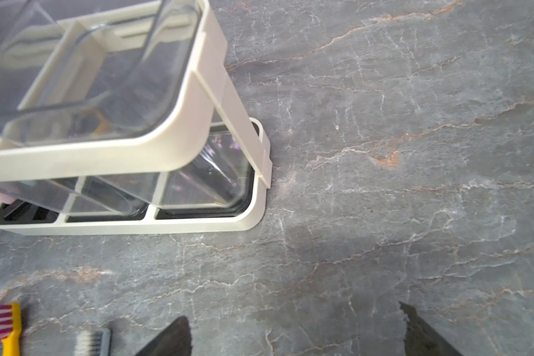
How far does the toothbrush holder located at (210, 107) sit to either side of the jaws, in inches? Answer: Left by 1.5 in.
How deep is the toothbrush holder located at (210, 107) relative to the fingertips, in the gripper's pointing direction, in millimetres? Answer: 42 mm.
